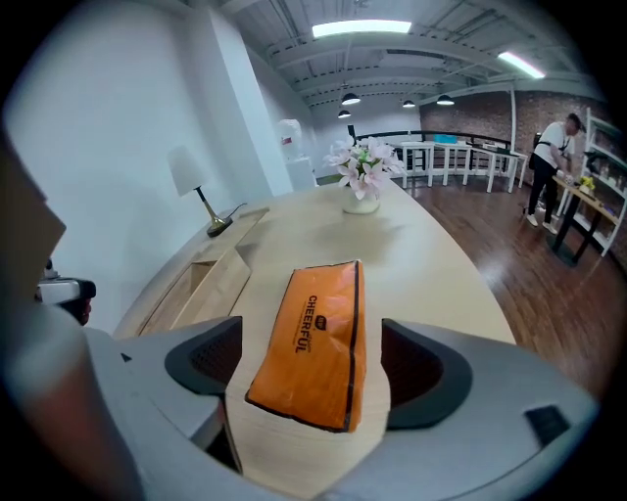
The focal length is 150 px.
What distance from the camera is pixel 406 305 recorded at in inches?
7.00

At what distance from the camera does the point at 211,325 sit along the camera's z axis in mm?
62

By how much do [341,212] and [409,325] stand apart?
398 mm

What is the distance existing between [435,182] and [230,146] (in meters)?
3.339

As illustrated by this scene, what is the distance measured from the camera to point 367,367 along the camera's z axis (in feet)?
0.447

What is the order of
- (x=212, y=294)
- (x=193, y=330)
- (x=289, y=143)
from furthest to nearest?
(x=289, y=143) > (x=212, y=294) > (x=193, y=330)

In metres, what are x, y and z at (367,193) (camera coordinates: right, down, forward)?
(0.133, -0.132, 0.326)

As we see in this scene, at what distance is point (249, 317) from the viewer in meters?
0.228

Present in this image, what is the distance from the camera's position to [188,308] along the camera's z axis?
0.163 metres

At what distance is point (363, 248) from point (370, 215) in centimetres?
13.5

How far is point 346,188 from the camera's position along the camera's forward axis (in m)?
0.378

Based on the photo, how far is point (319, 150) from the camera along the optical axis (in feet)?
15.190

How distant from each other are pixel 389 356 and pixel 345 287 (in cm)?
8.0

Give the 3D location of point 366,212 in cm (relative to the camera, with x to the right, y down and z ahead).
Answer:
(15.2, -9.9, 38.8)

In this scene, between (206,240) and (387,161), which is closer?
(387,161)

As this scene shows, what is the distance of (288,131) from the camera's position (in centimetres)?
133.2
